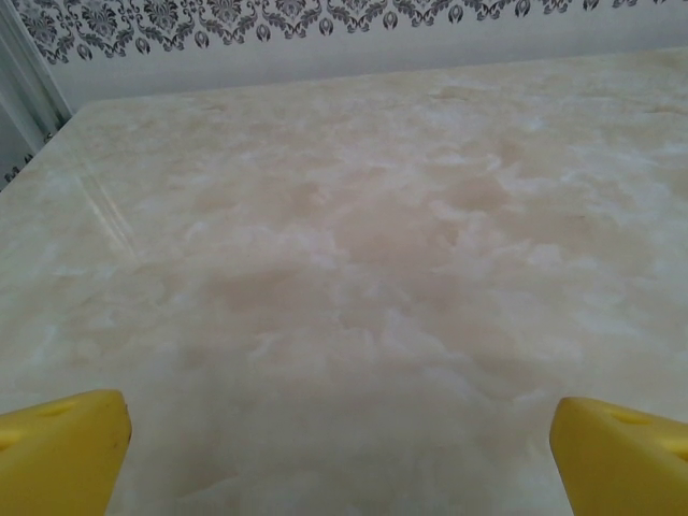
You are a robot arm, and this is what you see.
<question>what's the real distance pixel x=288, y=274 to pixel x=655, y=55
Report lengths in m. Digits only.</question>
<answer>0.397</answer>
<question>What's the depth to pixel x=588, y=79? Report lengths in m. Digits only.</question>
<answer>0.359</answer>
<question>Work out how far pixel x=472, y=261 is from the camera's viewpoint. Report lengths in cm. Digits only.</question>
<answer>22.5</answer>
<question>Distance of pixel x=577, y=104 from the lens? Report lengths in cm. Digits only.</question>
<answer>33.1</answer>
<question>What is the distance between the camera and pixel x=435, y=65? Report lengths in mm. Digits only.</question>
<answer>416</answer>
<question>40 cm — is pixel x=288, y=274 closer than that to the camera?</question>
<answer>Yes.</answer>
